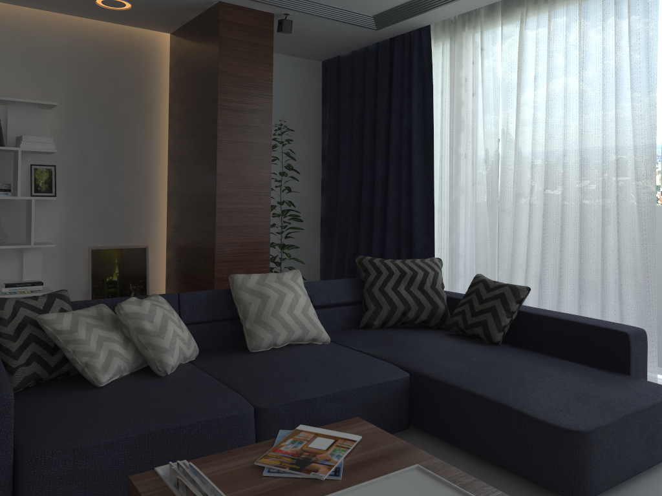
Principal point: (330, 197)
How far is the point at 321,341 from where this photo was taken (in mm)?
3132

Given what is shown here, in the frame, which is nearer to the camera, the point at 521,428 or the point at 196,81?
the point at 521,428

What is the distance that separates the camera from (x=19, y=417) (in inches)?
81.2

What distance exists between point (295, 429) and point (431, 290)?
74.2 inches

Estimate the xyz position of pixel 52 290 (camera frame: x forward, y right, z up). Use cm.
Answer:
(459, -224, -75)

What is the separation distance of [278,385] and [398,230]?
2.70m

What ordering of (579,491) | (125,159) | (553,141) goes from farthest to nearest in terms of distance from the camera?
(125,159) > (553,141) > (579,491)

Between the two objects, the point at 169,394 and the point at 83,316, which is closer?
the point at 169,394

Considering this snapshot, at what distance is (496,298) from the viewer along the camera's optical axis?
3.26m

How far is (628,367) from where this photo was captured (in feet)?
8.98

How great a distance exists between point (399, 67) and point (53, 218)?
3133 mm

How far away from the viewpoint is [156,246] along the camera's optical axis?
5.07 meters

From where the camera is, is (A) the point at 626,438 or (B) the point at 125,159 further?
(B) the point at 125,159

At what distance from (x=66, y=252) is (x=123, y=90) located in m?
1.44

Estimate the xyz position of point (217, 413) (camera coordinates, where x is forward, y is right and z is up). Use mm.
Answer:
(2159, -429, -817)

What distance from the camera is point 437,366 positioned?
108 inches

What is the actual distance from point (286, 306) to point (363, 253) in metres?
2.28

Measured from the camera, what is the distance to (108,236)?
15.9 feet

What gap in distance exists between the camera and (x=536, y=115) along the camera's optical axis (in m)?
3.92

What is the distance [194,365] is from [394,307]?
4.28ft

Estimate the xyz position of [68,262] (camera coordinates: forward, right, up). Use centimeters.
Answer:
(466, -214, -53)

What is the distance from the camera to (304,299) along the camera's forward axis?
3.21 m

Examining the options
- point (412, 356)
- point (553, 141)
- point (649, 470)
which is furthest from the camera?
point (553, 141)
